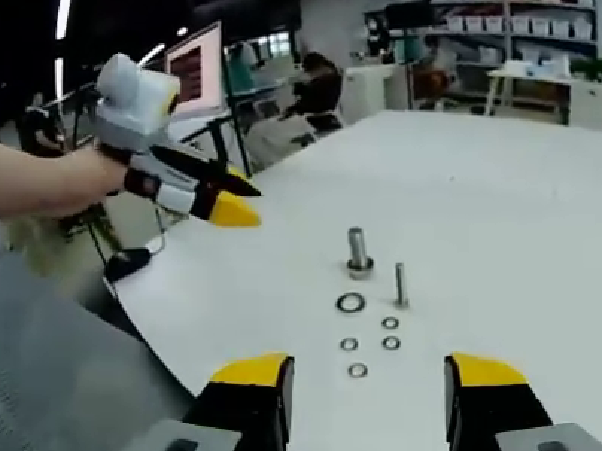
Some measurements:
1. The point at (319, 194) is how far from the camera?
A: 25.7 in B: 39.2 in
A
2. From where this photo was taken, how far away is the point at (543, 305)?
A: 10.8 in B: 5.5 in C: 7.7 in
A
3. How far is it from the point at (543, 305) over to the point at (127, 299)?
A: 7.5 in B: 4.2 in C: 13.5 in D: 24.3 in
D
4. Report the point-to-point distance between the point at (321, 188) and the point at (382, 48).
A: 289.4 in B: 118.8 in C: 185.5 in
C
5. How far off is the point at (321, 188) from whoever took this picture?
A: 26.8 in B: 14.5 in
A
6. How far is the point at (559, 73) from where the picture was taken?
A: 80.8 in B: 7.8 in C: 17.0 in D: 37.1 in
A
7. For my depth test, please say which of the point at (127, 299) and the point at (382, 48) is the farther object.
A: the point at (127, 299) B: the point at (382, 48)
B
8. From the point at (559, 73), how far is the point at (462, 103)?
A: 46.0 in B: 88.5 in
B
